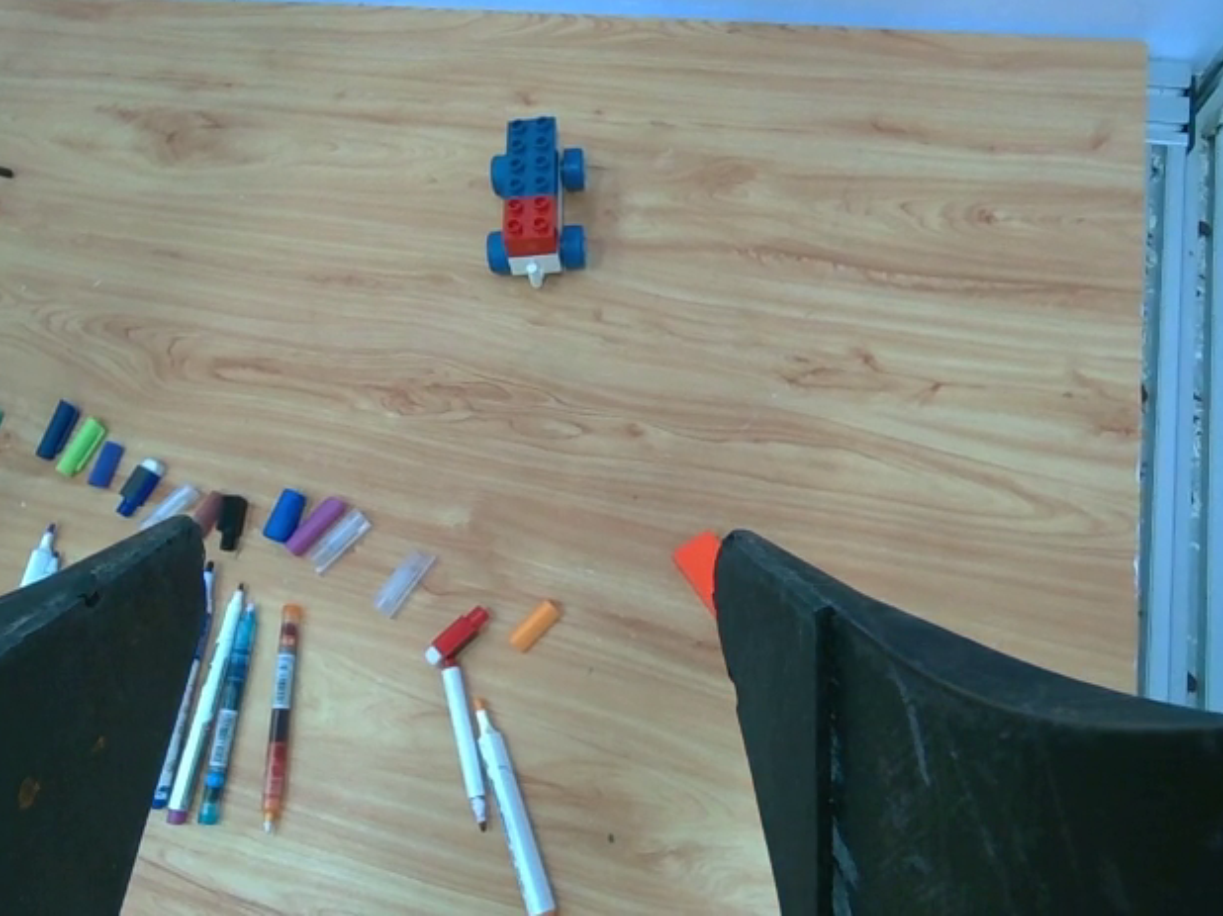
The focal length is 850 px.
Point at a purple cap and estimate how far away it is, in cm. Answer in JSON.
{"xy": [329, 511], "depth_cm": 51.0}
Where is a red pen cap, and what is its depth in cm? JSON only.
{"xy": [456, 638], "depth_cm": 46.1}
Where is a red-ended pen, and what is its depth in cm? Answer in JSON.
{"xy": [293, 610], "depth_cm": 49.4}
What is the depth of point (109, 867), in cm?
11.1
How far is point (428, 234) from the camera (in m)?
0.592
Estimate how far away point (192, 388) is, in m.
0.577
